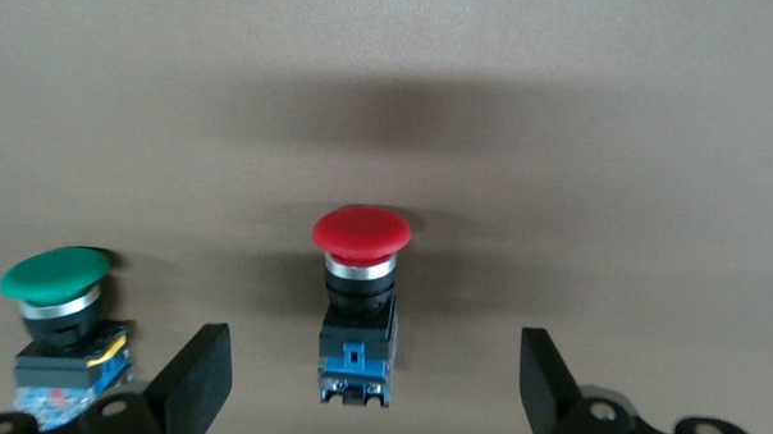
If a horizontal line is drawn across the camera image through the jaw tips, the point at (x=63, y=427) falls below it.
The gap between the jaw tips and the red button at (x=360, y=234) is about 4.3 centimetres.
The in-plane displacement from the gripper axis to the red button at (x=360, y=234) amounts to 0.9 centimetres left and 2.7 centimetres up.
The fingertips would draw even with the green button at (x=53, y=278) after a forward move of 4.5 centimetres.
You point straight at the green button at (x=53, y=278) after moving 14.1 centimetres left and 0.4 centimetres up.
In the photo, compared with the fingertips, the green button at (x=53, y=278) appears higher.
